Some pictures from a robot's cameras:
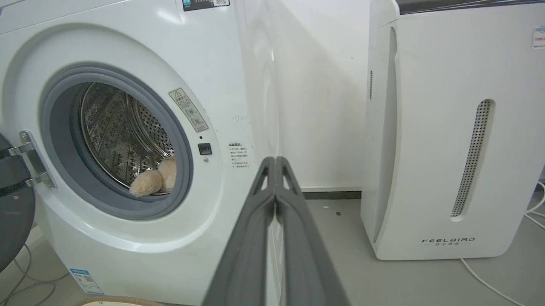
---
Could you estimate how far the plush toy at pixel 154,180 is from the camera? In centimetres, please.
54.7 cm
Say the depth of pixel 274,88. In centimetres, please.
69.6 cm
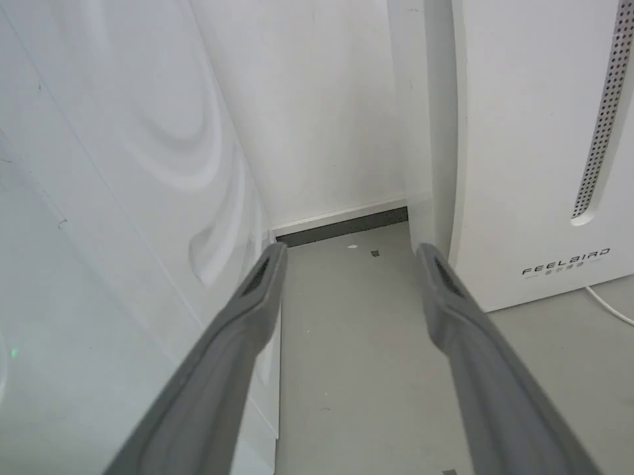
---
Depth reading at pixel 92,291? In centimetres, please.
21.6 cm
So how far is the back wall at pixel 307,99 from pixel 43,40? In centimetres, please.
50.1 cm
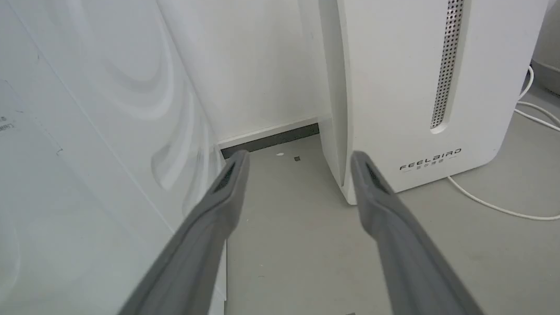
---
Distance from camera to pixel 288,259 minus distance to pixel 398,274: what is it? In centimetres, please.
48.2 cm
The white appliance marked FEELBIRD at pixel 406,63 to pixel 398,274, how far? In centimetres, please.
38.8 cm
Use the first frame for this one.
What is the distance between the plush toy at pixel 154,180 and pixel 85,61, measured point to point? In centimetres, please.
30.5 cm
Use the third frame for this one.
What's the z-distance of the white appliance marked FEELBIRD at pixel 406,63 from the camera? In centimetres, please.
37.4 cm
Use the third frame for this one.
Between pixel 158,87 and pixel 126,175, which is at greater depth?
pixel 158,87
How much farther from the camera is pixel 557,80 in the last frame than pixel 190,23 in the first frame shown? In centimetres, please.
40.7 cm
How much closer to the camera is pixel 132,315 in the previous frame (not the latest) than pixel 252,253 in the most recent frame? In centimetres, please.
34.7 cm
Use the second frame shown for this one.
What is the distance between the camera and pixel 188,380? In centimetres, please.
6.7 cm
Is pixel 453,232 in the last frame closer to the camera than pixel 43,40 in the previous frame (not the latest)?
no
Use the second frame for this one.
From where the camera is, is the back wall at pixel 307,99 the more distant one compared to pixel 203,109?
yes
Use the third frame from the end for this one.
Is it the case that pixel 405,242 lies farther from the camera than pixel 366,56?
no
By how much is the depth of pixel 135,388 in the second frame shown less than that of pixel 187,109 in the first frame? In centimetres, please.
7.9 cm
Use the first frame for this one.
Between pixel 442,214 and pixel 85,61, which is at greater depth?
pixel 442,214
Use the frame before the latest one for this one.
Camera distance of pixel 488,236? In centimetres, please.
41.8 cm
